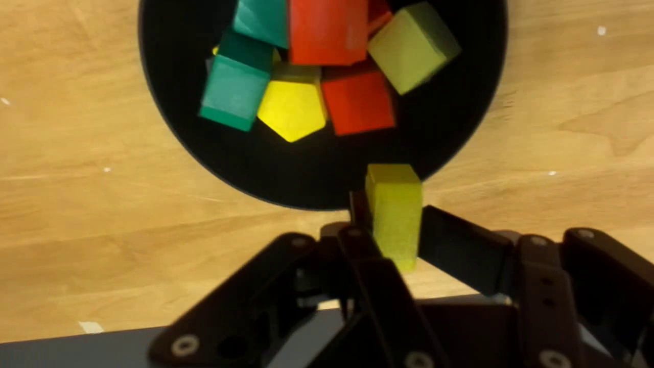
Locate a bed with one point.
I can't spot any bed.
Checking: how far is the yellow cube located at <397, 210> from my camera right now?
14.2 cm
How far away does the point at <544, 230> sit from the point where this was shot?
33.0 cm
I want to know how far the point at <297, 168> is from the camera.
24.4 cm
